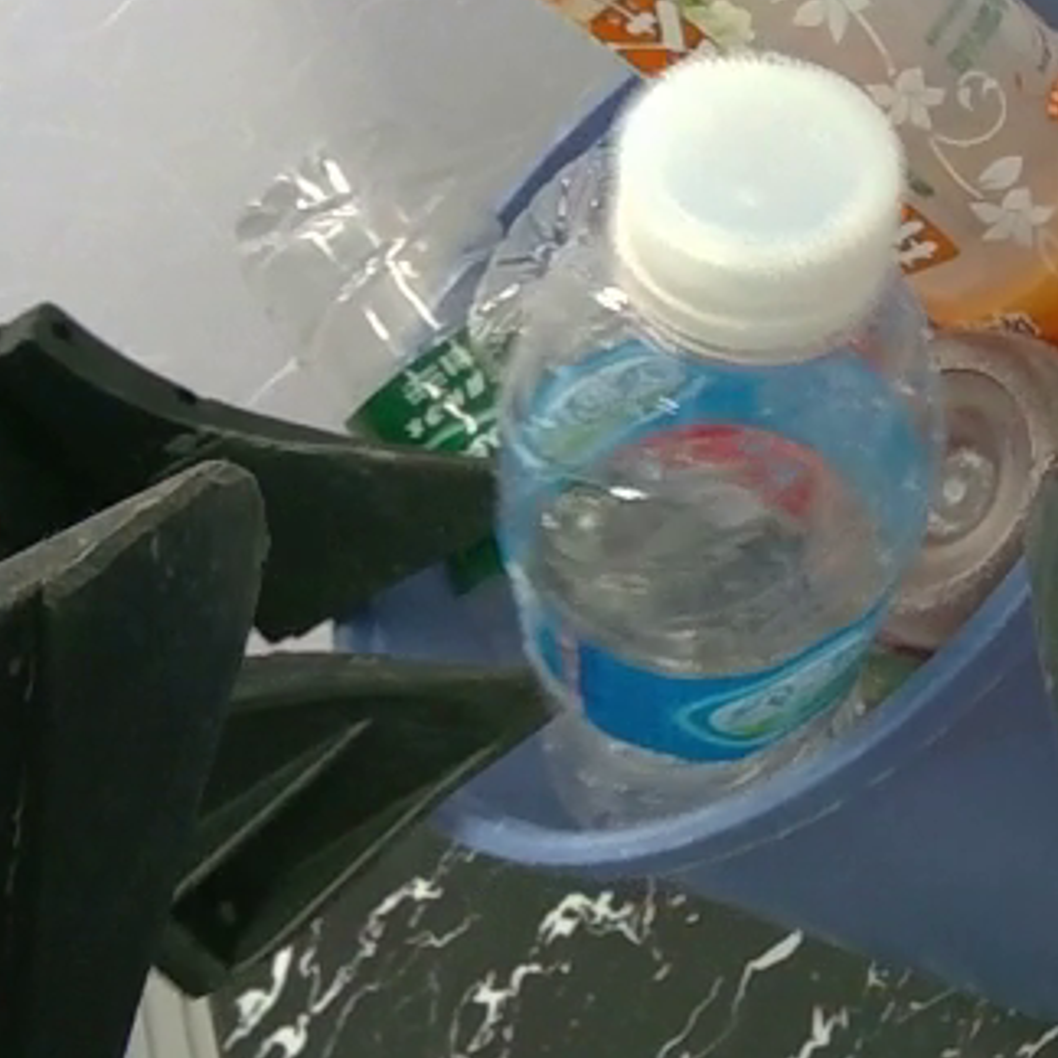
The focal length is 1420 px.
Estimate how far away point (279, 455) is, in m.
0.332
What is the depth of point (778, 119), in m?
0.171
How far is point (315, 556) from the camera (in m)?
0.343
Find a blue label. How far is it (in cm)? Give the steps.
Position in the image: (693, 720)
Edge pixels: (551, 680), (851, 689)
Size in the image = √((851 − 551)² + (689 − 680)²) = 300 px
Physical size ≈ 4.9 cm
Depth = focal length × physical size ÷ size in the image = 1420 × 4.9 ÷ 300 = 23.2 cm
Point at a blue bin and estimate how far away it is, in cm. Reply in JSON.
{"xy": [906, 850], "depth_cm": 27.9}
